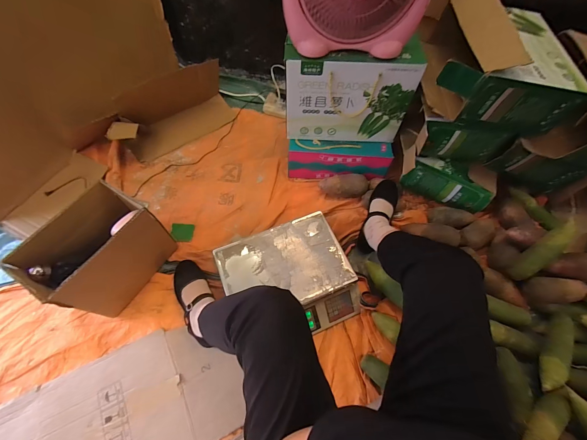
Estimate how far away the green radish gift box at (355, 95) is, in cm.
84.4
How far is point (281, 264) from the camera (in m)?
0.734
